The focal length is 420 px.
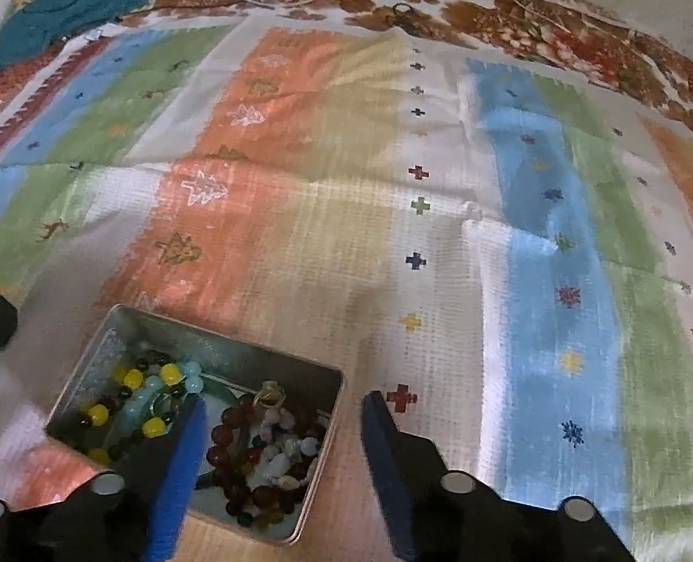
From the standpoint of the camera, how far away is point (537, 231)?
348mm

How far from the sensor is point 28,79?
50.3 centimetres

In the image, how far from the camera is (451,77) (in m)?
0.51

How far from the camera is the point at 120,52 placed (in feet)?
1.76

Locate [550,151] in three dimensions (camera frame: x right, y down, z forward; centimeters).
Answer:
(24.6, -15.5, 43.9)

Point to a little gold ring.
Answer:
[270,394]

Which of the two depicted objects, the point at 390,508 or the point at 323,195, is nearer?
the point at 390,508

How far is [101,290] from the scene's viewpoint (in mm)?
278

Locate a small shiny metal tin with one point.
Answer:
(128, 336)

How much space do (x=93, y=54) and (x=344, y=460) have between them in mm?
719

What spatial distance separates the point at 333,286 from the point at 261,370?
0.333 ft

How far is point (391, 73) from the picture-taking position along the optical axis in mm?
496

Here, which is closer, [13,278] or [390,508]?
[390,508]

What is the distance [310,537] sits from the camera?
197 mm

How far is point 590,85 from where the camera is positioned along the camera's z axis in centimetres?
59.0

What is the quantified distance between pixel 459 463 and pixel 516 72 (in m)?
0.58

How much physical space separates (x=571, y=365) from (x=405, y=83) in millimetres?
385

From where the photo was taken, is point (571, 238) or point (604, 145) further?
point (604, 145)

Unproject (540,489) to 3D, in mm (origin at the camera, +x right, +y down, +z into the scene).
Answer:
(131, 131, 227)
